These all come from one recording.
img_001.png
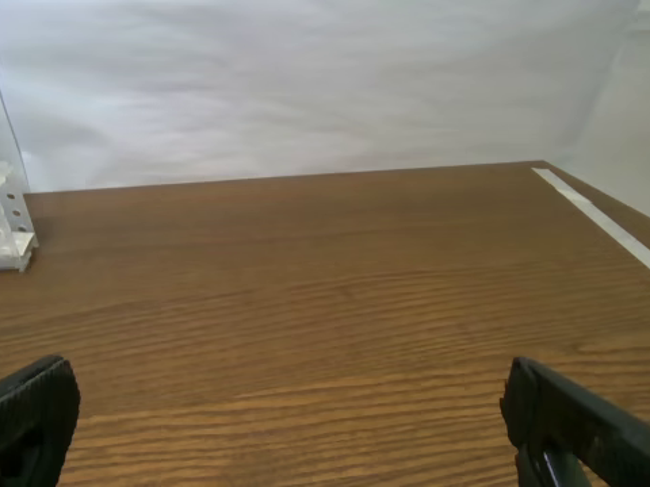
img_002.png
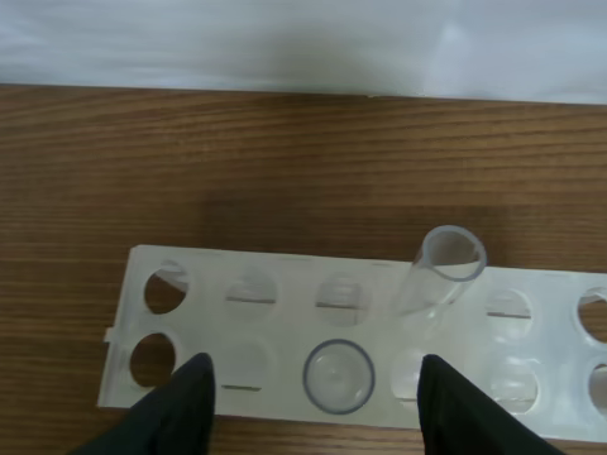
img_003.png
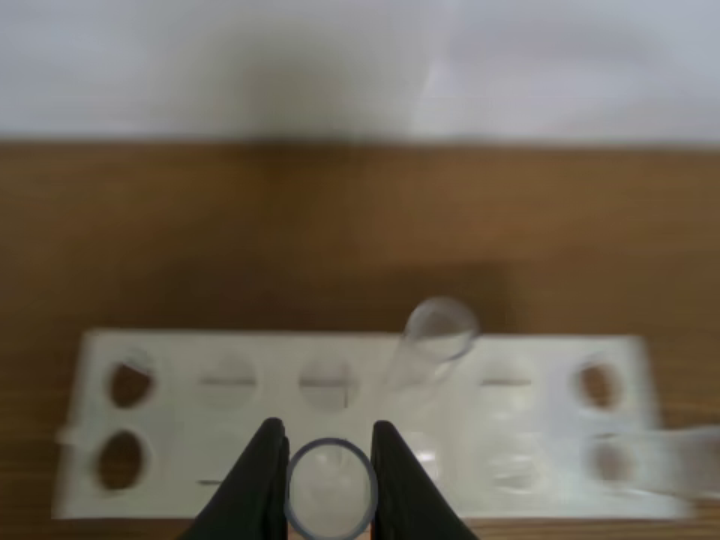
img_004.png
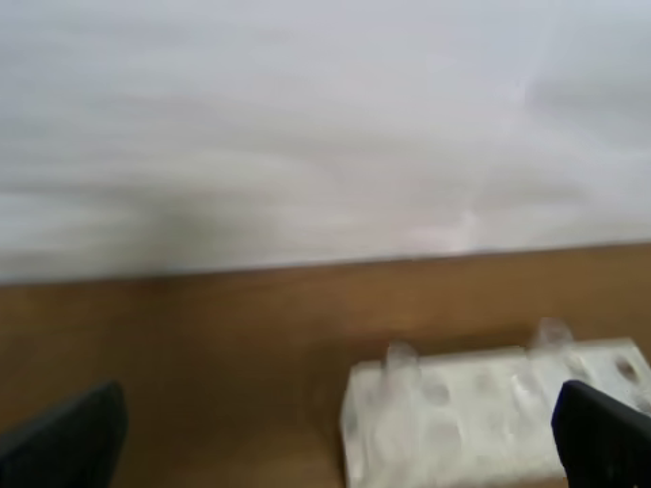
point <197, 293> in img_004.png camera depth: 38 centimeters
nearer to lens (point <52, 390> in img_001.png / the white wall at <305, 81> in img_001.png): Point <52, 390> in img_001.png
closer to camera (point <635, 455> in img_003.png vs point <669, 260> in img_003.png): Point <635, 455> in img_003.png
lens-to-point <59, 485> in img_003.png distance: 22 centimeters
